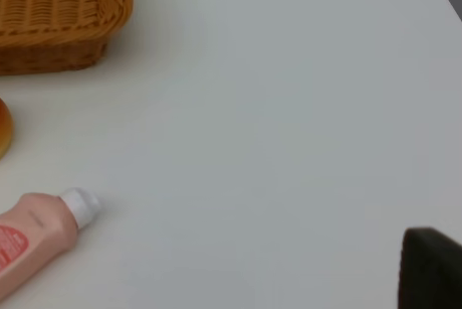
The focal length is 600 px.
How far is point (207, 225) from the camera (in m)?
0.431
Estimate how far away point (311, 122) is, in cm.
49.1
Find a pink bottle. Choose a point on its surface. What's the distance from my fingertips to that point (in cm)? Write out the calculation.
Where the fingertips would meet: pixel (193, 266), depth ~ 12.0 cm
Pink bottle: pixel (21, 240), depth ~ 39.2 cm
Ahead = object depth - fingertip depth = 39.2 - 12.0 = 27.2 cm
Right of the fingertips ~ -10.0 cm
Down from the fingertips ~ 5.2 cm
Straight-line distance = sqrt(ahead**2 + right**2 + down**2) = sqrt(27.2**2 + (-10.0)**2 + 5.2**2) = 29.4 cm
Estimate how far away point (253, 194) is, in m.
0.447
